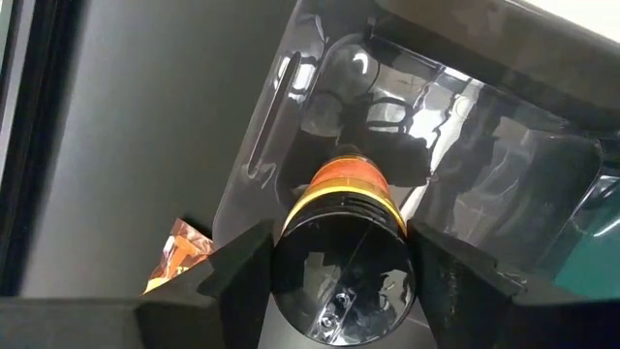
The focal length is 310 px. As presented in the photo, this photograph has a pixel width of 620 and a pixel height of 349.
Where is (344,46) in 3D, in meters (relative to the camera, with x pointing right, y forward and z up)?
(0.019, 0.183, 0.077)

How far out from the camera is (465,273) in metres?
0.070

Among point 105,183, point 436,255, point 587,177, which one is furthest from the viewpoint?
point 105,183

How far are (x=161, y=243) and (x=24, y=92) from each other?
128 mm

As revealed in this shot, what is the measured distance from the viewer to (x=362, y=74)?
188 millimetres

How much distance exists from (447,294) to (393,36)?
150 mm

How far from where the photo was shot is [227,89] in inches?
7.83

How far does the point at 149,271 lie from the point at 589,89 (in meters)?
0.289

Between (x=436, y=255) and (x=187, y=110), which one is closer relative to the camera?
(x=436, y=255)

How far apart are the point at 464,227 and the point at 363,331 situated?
0.139 meters

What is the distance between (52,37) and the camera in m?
0.195

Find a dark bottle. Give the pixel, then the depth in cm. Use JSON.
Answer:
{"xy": [341, 257], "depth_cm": 9.0}

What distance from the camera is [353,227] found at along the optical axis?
8.8 cm

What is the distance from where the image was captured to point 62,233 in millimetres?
230

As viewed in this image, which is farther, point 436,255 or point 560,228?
point 560,228

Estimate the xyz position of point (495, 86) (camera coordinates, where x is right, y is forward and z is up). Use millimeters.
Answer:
(107, 183, 53)

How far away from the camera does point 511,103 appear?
18.5cm

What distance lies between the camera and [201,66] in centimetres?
19.7

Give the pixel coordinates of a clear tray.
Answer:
(290, 115)
